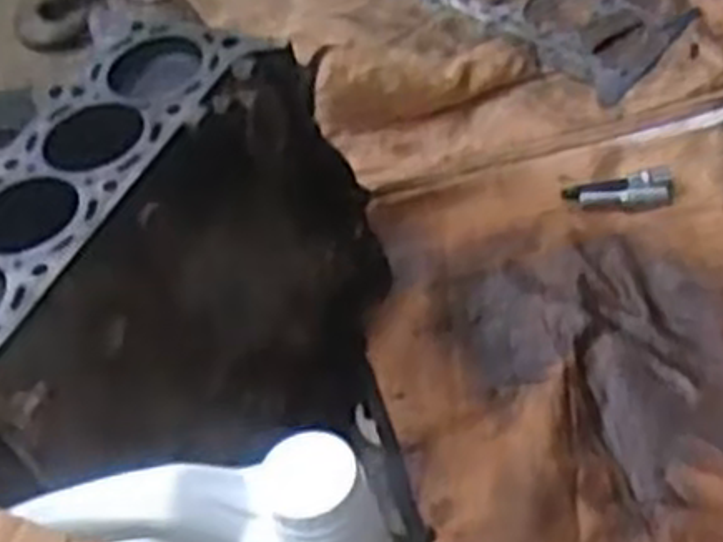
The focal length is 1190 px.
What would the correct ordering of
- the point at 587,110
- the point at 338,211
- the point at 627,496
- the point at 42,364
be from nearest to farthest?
1. the point at 42,364
2. the point at 627,496
3. the point at 338,211
4. the point at 587,110

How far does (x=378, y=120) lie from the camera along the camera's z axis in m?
1.120

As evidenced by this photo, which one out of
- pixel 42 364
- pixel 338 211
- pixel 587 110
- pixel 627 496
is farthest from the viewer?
pixel 587 110

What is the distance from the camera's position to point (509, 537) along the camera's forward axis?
2.699 feet

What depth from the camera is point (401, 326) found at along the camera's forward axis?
0.965 meters

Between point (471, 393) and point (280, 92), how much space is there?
270 millimetres

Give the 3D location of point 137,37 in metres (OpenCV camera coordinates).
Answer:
(-0.161, -0.172, 0.915)

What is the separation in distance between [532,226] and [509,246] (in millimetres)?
31

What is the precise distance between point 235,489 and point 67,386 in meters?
0.206

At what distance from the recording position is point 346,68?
110.1 centimetres

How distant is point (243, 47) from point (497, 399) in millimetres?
324

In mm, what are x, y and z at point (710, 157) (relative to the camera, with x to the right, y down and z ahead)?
(316, -104, 1048)

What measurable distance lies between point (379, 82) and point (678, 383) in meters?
0.403

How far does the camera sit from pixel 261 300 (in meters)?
0.903

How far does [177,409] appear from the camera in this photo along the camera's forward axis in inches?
33.59

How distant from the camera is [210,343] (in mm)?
870

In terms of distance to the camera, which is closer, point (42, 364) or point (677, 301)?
point (42, 364)

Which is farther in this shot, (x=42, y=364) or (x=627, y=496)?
(x=627, y=496)

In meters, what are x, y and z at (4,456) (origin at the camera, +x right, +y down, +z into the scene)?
(-0.212, 0.112, 0.765)

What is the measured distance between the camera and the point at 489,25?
3.963ft

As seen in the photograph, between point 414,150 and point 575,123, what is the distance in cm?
15.3

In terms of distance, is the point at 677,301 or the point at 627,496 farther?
the point at 677,301

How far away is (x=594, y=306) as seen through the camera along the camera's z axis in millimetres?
969
